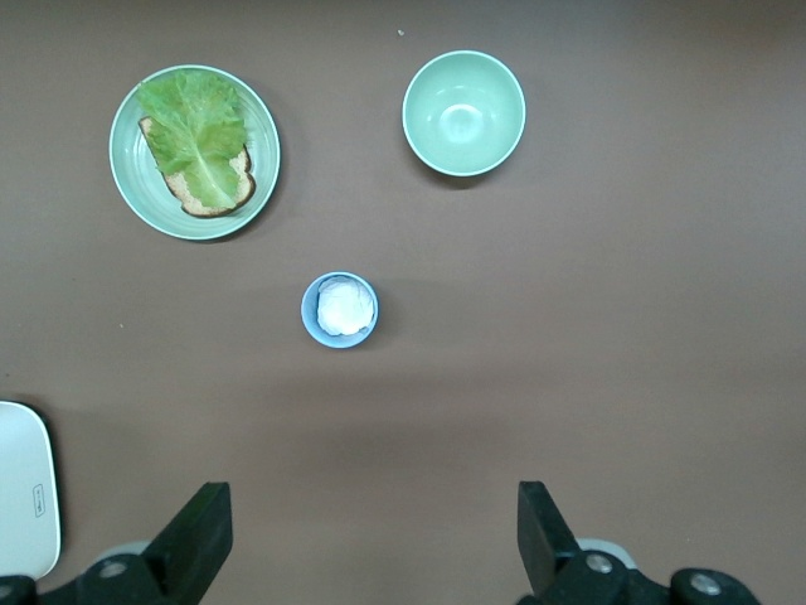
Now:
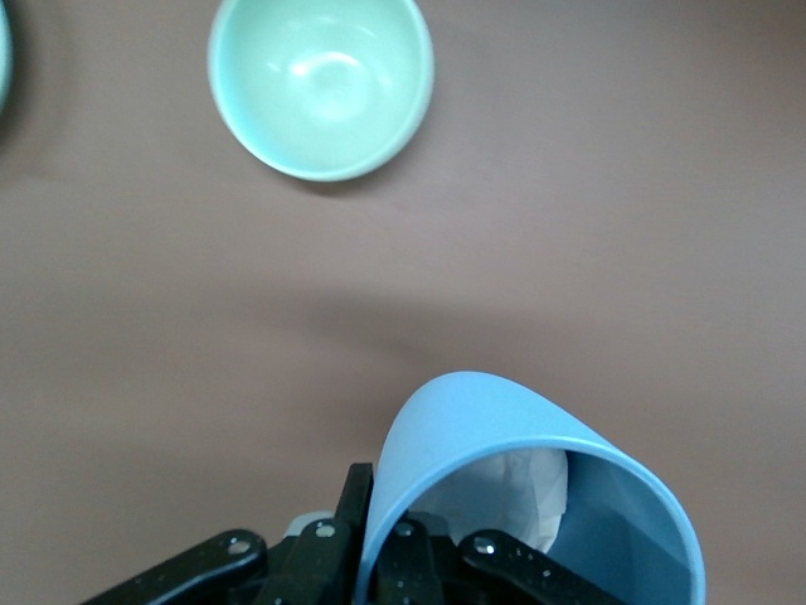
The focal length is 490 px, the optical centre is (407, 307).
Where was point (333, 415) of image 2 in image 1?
[494, 324]
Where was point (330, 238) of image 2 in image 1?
[473, 214]
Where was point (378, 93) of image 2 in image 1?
[490, 122]
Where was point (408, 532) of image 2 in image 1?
on the gripper
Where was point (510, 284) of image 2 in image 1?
[587, 218]
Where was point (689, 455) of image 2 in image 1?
[726, 303]
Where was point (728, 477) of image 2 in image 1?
[755, 312]
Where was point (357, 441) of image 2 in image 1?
[513, 338]
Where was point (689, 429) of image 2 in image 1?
[722, 286]
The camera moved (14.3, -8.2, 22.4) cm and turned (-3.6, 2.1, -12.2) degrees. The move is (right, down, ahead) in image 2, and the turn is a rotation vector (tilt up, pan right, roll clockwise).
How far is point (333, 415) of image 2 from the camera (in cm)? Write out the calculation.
In image 1: (494, 324)
Lens distortion: small
With the camera's turn undone = (494, 324) rotated by (3.6, -2.1, 12.2) degrees = (473, 309)
Disparity in x = 473 - 333 = 140 px
Pixels from centre = 473 - 407 = 66 px
Depth = (focal length * move right - pixels from centre * move ahead) / disparity = (490 * 14.3 - 66 * 22.4) / 140 = (7007 - 1478.4) / 140 = 5528.6 / 140 = 39.5 cm
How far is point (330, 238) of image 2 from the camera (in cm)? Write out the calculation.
In image 1: (473, 214)
Lens distortion: small
With the camera's turn undone = (473, 214) rotated by (3.6, -2.1, 12.2) degrees = (477, 197)
Disparity in x = 477 - 330 = 147 px
Pixels from centre = 477 - 407 = 70 px
Depth = (focal length * move right - pixels from centre * move ahead) / disparity = (490 * 14.3 - 70 * 22.4) / 147 = (7007 - 1568) / 147 = 5439 / 147 = 37.0 cm
